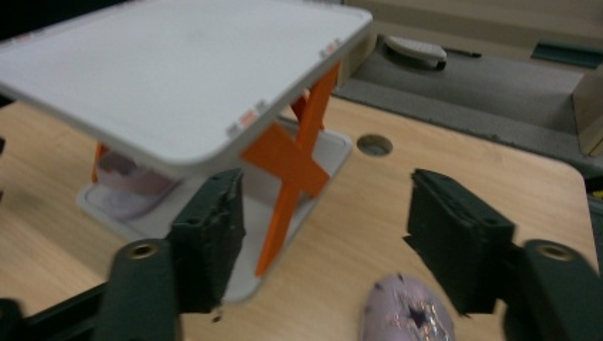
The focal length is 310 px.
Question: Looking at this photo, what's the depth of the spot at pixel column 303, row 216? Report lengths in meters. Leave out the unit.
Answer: 0.326

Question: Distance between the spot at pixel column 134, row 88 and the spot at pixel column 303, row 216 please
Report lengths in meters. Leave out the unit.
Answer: 0.196

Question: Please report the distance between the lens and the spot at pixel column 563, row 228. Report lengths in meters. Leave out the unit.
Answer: 0.328

